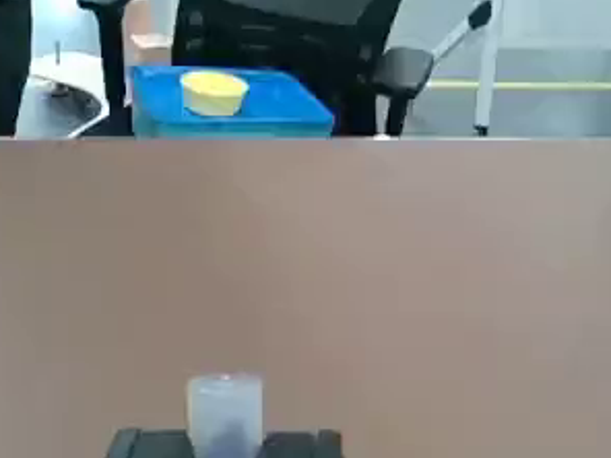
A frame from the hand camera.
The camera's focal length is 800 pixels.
> How far does the camera sit from the spot at pixel (484,401)? In m, please.
The photo places the spot at pixel (484,401) at a depth of 0.54 meters.
> Looking at this photo, what's the depth of the spot at pixel (548,40)? In m, please.
The spot at pixel (548,40) is at a depth of 2.68 meters.
> Out of the spot at pixel (298,67) and the spot at pixel (203,223), which is closer in?
Depth-wise, of the spot at pixel (298,67) and the spot at pixel (203,223), the nearer is the spot at pixel (203,223).
> Check if the spot at pixel (69,120) is closer to camera than the spot at pixel (384,182).
No.
> Say the depth of the spot at pixel (490,7). In m, please.
From where the picture was taken, the spot at pixel (490,7) is about 2.54 meters away.
> what is distance between the spot at pixel (69,120) and the spot at pixel (384,182)
In m, please.
Between the spot at pixel (69,120) and the spot at pixel (384,182), the distance is 1.91 meters.
